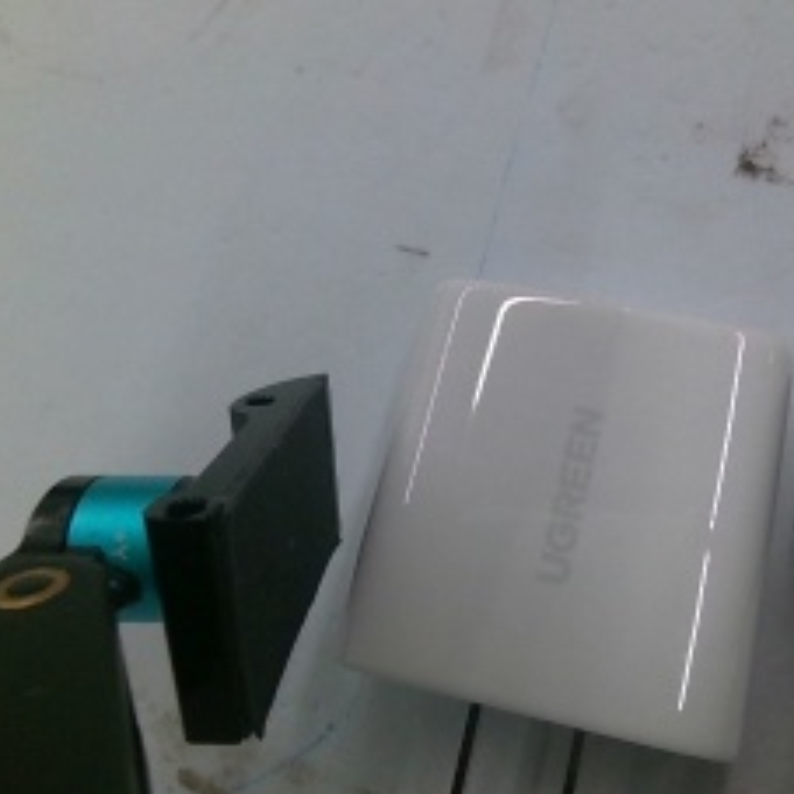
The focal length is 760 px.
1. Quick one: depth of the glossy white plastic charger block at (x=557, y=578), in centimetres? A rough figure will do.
Its depth is about 8 centimetres.
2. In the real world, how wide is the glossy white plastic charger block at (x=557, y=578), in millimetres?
Around 44 millimetres across.
